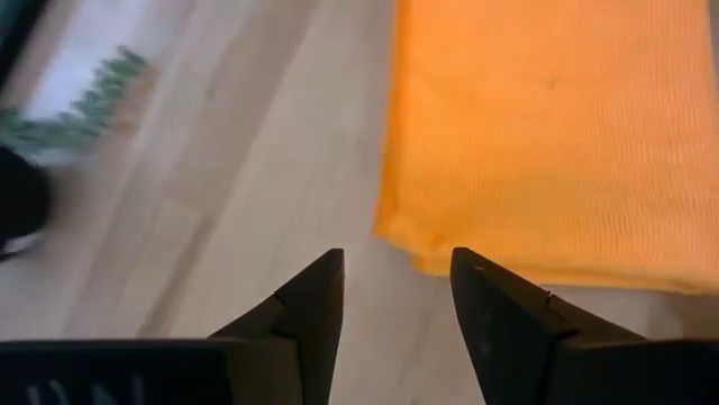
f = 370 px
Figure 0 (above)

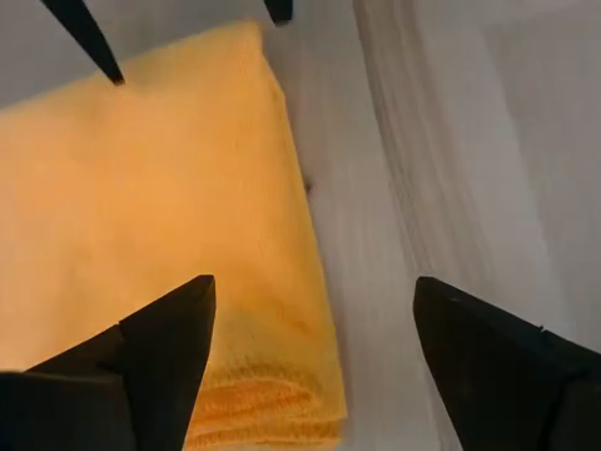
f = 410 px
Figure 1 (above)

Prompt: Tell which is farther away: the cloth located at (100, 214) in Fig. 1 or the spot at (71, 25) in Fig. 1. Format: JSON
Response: {"estimate": "cloth located at (100, 214) in Fig. 1"}

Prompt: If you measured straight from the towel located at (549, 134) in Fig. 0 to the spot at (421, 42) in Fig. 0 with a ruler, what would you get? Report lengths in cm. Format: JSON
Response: {"estimate_cm": 9.1}

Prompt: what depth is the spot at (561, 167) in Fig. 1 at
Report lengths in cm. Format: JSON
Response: {"estimate_cm": 14.3}

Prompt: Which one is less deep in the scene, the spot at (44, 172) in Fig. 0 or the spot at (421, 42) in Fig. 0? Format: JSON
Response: {"estimate": "spot at (421, 42) in Fig. 0"}

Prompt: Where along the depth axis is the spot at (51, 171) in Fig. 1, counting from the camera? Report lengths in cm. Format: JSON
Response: {"estimate_cm": 16.1}

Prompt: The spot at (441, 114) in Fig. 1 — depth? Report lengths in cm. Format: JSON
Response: {"estimate_cm": 15.5}

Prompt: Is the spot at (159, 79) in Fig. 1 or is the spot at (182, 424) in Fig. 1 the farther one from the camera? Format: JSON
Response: {"estimate": "spot at (159, 79) in Fig. 1"}

